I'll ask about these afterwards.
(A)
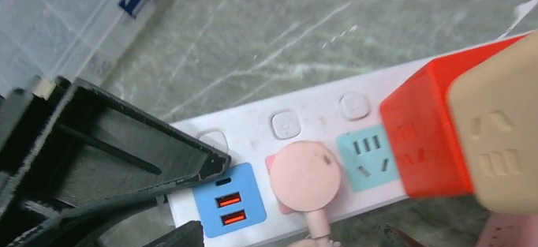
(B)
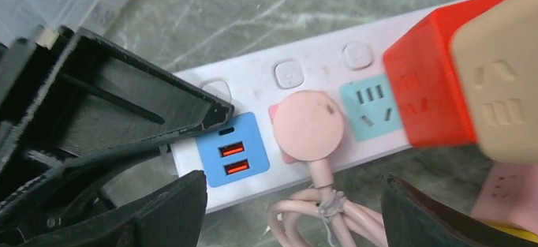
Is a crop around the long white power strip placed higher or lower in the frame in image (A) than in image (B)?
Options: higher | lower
lower
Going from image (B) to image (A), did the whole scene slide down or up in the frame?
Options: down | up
down
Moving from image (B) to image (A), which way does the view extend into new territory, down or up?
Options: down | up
up
